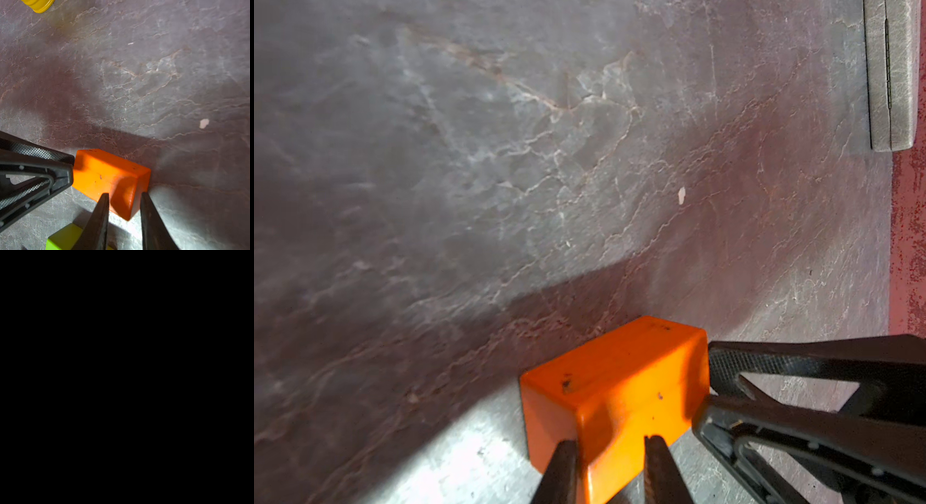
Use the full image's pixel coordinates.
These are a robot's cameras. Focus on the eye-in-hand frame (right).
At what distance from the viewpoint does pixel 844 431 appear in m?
0.100

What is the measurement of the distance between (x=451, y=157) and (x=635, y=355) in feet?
0.251

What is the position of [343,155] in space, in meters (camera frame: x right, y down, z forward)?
(-0.053, -0.020, 0.084)

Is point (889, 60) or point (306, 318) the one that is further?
point (889, 60)

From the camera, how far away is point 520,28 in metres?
0.109

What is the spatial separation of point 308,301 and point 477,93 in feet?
0.200

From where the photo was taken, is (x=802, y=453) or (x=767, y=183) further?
(x=767, y=183)

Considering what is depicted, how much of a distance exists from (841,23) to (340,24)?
1.178 ft

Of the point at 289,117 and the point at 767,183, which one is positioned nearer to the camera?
the point at 289,117

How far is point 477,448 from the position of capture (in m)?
0.107

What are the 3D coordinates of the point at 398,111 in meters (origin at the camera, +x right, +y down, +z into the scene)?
(-0.045, -0.031, 0.090)

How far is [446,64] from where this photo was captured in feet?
0.315

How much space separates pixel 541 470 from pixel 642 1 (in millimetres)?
159

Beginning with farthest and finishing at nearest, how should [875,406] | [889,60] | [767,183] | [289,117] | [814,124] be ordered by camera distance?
1. [889,60]
2. [814,124]
3. [767,183]
4. [875,406]
5. [289,117]

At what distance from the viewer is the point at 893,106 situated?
1.128ft

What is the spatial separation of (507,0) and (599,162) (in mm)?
53

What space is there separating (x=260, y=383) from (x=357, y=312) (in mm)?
20

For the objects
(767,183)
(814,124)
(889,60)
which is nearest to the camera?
(767,183)

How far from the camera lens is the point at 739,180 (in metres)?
0.199

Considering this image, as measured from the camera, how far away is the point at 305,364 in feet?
0.270

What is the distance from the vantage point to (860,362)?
0.413 feet

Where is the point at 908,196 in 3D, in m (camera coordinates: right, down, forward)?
(0.439, -0.072, 0.480)

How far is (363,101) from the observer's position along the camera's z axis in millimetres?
86
